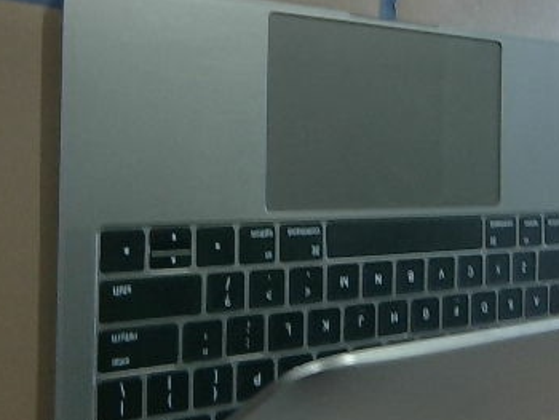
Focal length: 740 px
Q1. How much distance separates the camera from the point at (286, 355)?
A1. About 325 mm.

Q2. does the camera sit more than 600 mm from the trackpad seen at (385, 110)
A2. Nope.

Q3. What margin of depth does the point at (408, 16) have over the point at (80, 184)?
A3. About 77 mm.

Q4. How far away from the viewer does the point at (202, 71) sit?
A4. About 299 mm.

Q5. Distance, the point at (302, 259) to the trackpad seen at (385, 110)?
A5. About 81 mm.

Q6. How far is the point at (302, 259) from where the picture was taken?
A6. About 326 mm.

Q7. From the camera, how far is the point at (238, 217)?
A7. About 311 mm.

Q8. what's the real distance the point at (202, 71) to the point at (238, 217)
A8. About 62 mm.

